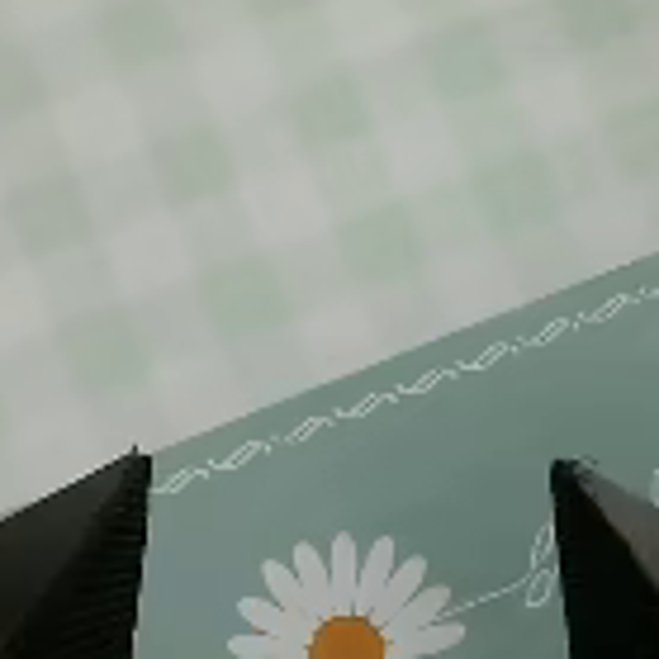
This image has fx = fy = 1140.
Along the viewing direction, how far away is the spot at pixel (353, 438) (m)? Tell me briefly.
0.585 metres from the camera.
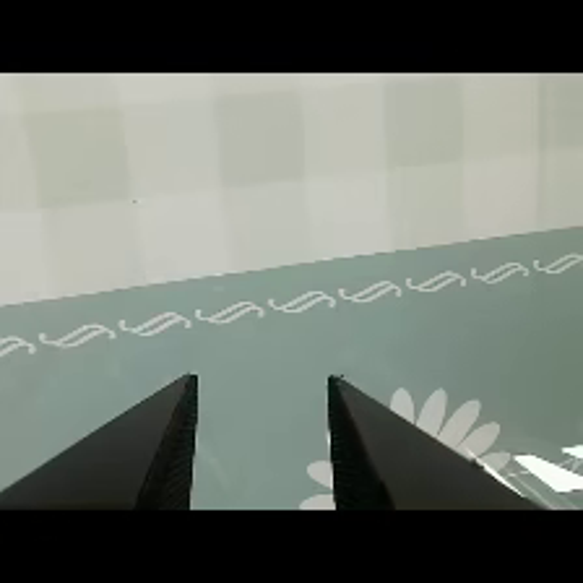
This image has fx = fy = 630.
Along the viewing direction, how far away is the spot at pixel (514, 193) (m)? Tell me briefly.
0.308 metres from the camera.
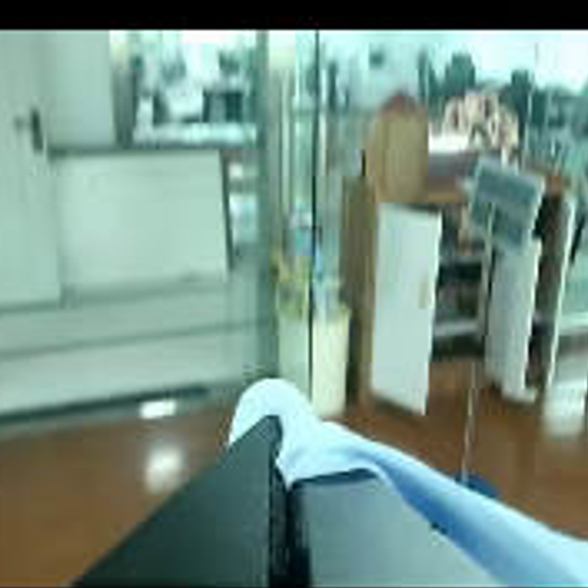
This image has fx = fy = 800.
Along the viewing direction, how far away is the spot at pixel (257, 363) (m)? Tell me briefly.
2.629 metres from the camera.
